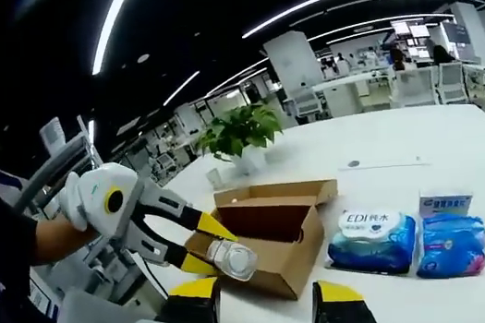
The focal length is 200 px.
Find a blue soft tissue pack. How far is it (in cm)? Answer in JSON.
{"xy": [374, 242], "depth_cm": 25.7}
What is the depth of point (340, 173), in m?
0.570
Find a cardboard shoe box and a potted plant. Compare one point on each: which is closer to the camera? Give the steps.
Cardboard shoe box: at (273, 219), depth ≈ 43.4 cm
Potted plant: at (235, 136), depth ≈ 74.7 cm
Depths: 43.4 < 74.7
Closer: cardboard shoe box
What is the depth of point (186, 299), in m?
0.069
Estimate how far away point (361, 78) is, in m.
2.516
